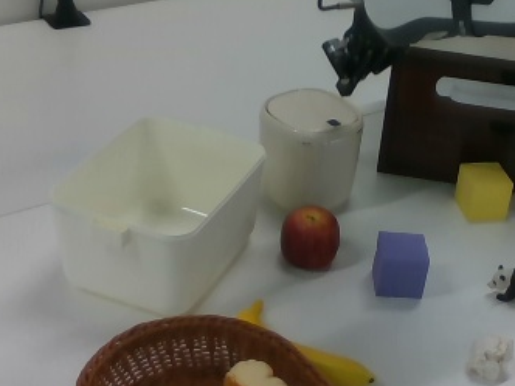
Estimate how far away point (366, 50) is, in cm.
116.7
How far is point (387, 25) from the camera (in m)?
0.949
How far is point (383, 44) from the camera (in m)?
1.139
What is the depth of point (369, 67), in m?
1.208
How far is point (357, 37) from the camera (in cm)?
115.0
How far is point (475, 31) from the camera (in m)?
0.875
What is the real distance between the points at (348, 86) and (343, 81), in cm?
1.0
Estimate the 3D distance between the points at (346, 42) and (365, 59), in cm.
3.9
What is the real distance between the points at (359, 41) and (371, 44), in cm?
2.3
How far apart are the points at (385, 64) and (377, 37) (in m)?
0.096
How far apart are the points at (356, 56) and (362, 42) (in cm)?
2.7
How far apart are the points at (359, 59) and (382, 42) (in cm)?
5.8
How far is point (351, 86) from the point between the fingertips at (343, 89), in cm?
2.4
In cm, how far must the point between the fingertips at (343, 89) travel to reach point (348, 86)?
2.5
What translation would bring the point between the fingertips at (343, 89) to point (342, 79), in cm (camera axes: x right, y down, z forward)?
-0.3, -0.9, -2.7
